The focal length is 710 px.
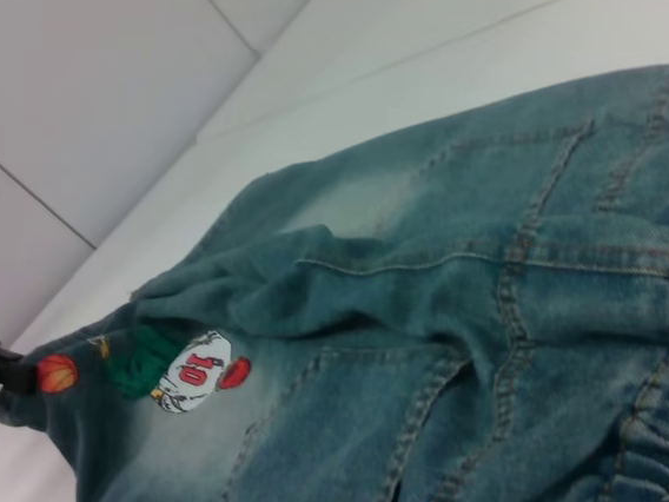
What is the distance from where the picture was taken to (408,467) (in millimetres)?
281

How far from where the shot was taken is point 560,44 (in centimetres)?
48.9

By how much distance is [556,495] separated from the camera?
0.237 m

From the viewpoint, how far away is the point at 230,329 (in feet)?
1.603

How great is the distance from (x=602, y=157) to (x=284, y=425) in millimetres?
208

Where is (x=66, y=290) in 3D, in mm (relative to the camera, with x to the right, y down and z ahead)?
(-333, 49, 900)

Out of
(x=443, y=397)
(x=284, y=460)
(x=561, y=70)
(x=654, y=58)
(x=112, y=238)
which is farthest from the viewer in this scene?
(x=112, y=238)

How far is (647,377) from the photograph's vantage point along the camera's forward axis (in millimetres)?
248

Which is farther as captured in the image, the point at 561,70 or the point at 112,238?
the point at 112,238

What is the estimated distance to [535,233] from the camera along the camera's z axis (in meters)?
0.302

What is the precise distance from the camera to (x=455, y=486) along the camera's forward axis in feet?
0.850

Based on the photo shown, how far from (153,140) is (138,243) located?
0.218m

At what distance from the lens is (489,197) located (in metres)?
0.382

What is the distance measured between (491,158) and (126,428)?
0.303 meters

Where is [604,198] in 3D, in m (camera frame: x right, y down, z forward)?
(0.119, -0.023, 0.314)

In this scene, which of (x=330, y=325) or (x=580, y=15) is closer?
(x=330, y=325)

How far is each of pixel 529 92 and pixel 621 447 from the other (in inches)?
9.79

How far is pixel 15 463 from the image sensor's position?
0.599 metres

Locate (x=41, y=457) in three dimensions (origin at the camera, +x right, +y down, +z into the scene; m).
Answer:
(-0.230, 0.163, 0.572)

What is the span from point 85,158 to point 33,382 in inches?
20.67

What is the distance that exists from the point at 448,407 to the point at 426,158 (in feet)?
0.698

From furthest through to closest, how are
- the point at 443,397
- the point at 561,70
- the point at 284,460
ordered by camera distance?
the point at 561,70 → the point at 284,460 → the point at 443,397

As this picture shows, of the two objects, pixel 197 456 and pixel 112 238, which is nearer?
pixel 197 456
